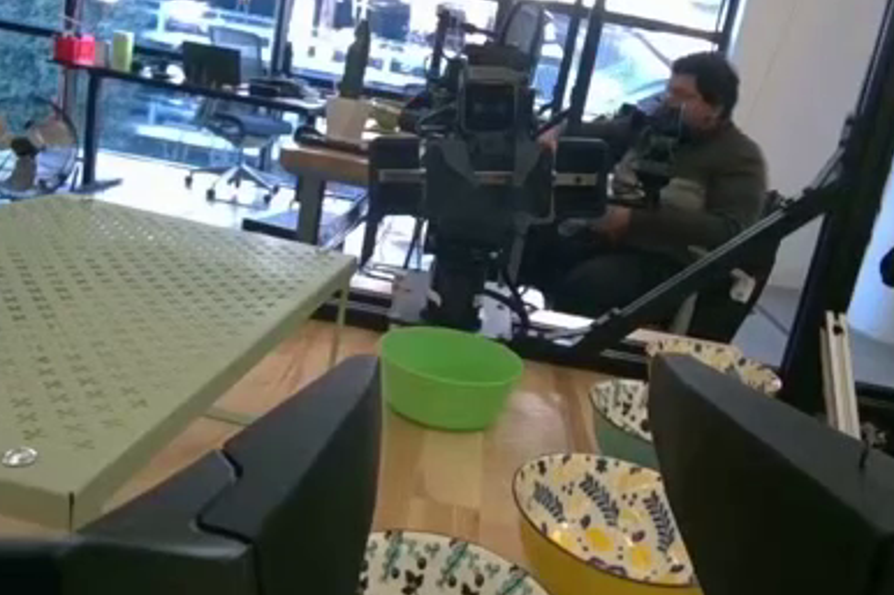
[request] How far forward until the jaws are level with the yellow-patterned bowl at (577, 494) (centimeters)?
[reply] 29.2
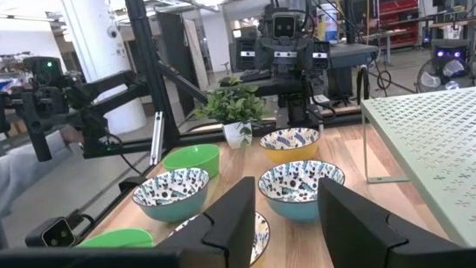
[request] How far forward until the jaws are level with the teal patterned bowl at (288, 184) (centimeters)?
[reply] 30.1
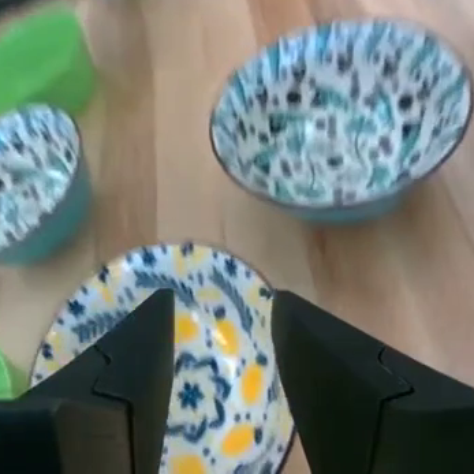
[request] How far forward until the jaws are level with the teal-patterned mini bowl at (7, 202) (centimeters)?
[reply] 22.3
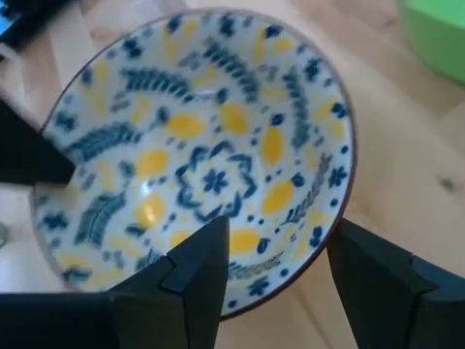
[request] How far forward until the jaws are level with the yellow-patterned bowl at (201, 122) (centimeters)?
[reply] 6.3
